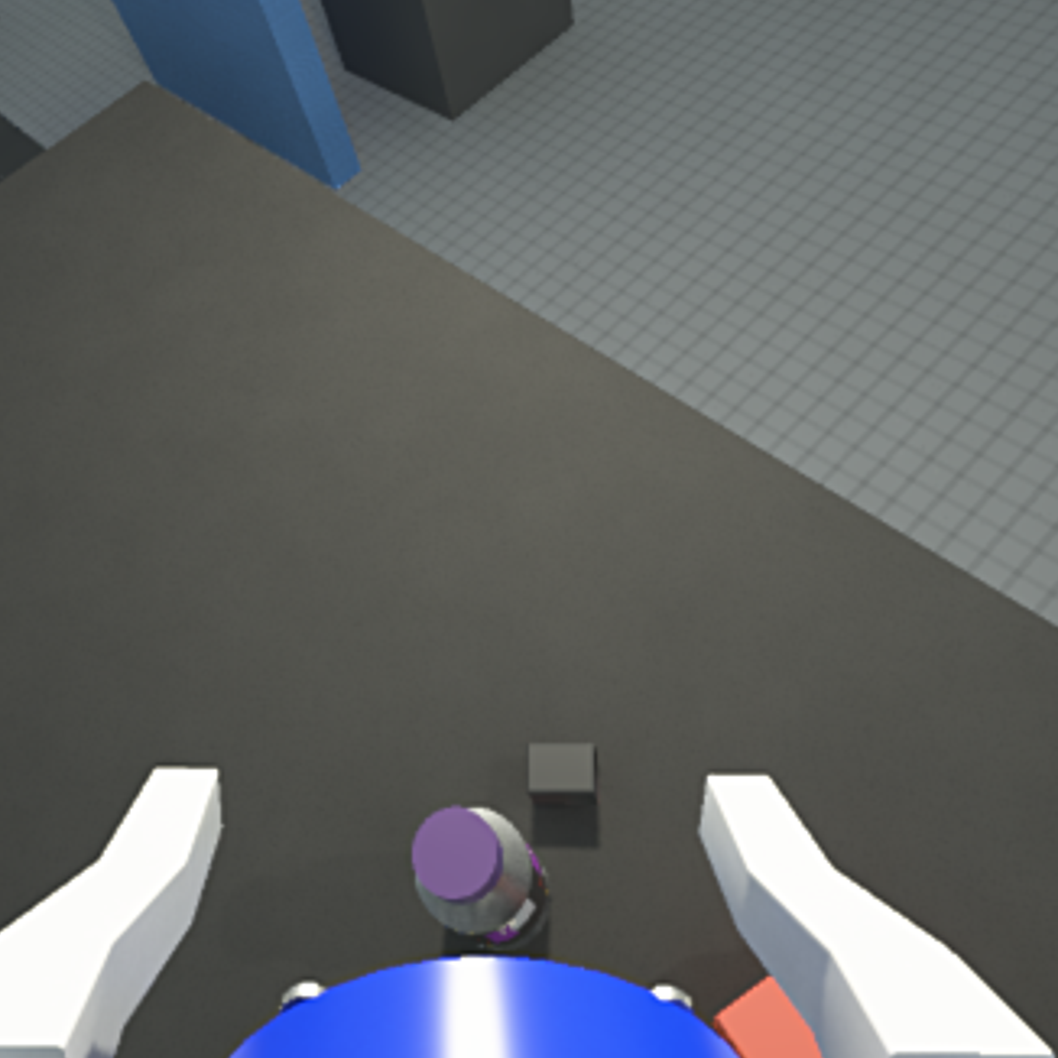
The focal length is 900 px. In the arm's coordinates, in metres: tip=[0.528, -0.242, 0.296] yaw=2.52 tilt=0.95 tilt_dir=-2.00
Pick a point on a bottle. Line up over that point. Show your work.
Bottle: pixel (481, 877)
Where the gripper would land if lowered straight down: (602, 967)
Gap right in the image ≈ -0.031 m
Gap up in the image ≈ 0.019 m
Image right, in the arm's axes = (cos(yaw), sin(yaw)) = (cos(2.52), sin(2.52)) = (-0.813, 0.582)
Image up, in the arm's axes = (-sin(yaw), cos(yaw)) = (-0.582, -0.813)
Move = gap right × image right + gap up × image up = -0.031 × (-0.813, 0.582) + 0.019 × (-0.582, -0.813) = (0.014, -0.033) m
Goal = tip + move = (0.528, -0.242) + (0.014, -0.033) = (0.542, -0.275) m
Distance to move = √(0.014² + (-0.033)²) = 0.036 m
Lined up to begin with (within 0.02 m)? 0.036 ≥ 0.02, so no
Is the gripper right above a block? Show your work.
Block: pixel (563, 774)
Where the gripper would land if lowered straight down: (602, 967)
Gap right in the image ≈ -0.010 m
Gap up in the image ≈ 0.072 m
Image right, in the arm's axes = (cos(yaw), sin(yaw)) = (cos(2.52), sin(2.52)) = (-0.813, 0.582)
Image up, in the arm's axes = (-sin(yaw), cos(yaw)) = (-0.582, -0.813)
Move = gap right × image right + gap up × image up = -0.010 × (-0.813, 0.582) + 0.072 × (-0.582, -0.813) = (-0.034, -0.064) m
Goal = tip + move = (0.528, -0.242) + (-0.034, -0.064) = (0.494, -0.306) m
Distance to move = √((-0.034)² + (-0.064)²) = 0.072 m
Lined up (within 0.02 m)? 0.072 ≥ 0.02, so no
